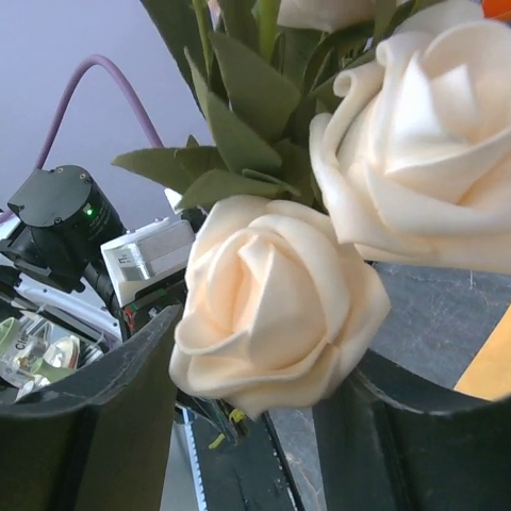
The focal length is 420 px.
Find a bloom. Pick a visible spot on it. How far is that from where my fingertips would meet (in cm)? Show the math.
Where the fingertips would meet: pixel (242, 314), depth ~ 14.9 cm
Bloom: pixel (286, 308), depth ~ 8.5 cm
Forward = object depth - fingertip depth = 8.5 - 14.9 = -6.4 cm
Right of the fingertips ~ 1.0 cm
Down from the fingertips ~ -1.0 cm
Total distance = sqrt(forward**2 + right**2 + down**2) = sqrt((-6.4)**2 + 1.0**2 + (-1.0)**2) = 6.6 cm
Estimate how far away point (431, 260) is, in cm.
8.1
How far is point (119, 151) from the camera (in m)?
0.750
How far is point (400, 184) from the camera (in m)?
0.075
